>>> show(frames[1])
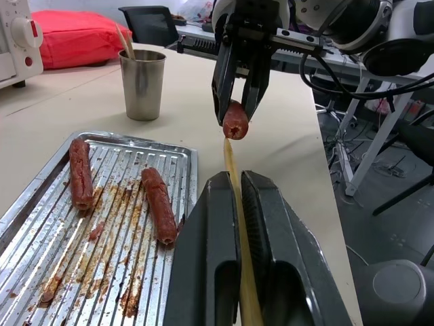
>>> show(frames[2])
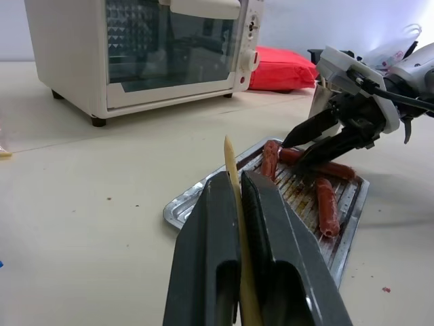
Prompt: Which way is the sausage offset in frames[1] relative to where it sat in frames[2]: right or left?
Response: left

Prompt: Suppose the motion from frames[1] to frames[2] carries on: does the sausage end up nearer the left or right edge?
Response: right

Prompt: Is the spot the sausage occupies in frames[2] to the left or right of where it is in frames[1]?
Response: right

